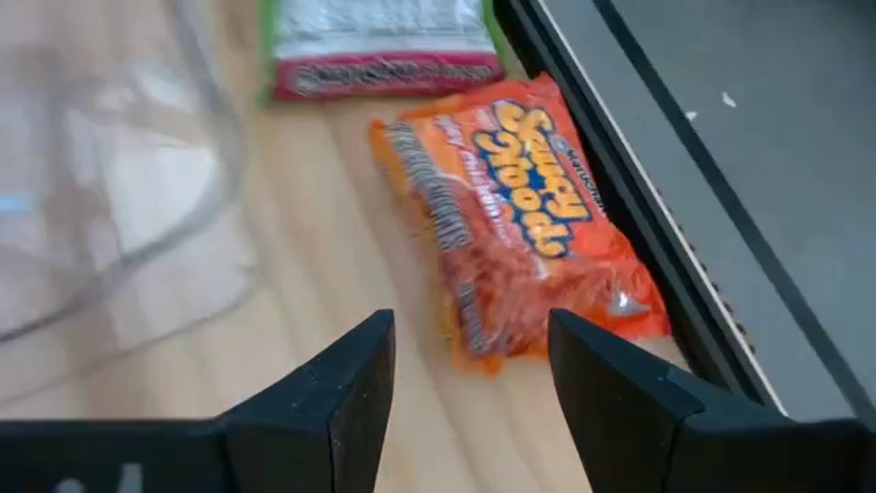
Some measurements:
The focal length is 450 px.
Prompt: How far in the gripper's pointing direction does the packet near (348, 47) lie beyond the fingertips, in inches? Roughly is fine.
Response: 6 inches.

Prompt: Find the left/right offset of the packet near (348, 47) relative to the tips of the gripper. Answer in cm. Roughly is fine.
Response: Left by 6 centimetres.

